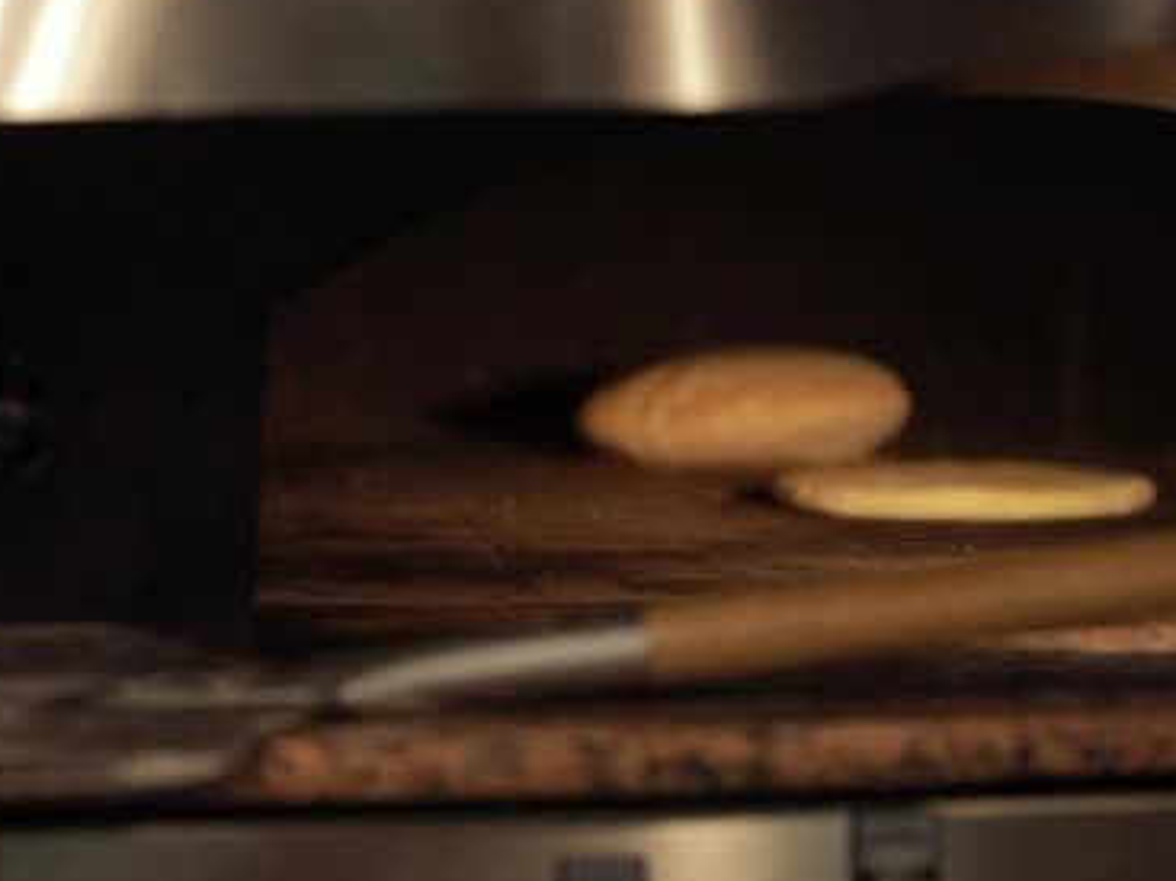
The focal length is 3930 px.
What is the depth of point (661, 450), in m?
2.143
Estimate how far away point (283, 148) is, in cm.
164.6
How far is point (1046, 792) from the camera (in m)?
1.596
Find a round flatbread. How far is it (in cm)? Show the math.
Position in the image: (966, 491)
Edges: (773, 488), (1155, 494)
Size in the image = sqrt((1155 - 773)**2 + (494 - 488)**2) = 382 px
True size ~ 19.5 cm
Depth = focal length * true size / size in the image = 3930 * 19.5 / 382 = 200.6 cm
